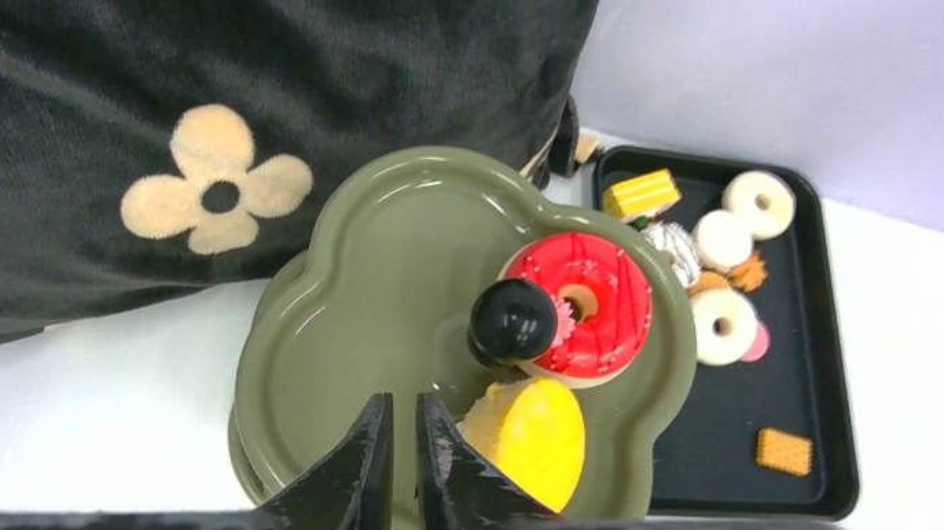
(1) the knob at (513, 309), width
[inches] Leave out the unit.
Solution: 1.2
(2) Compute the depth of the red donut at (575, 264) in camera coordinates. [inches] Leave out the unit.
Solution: 10.1
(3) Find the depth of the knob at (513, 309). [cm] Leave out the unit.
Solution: 20.1
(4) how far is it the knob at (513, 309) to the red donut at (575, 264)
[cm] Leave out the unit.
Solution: 7.0
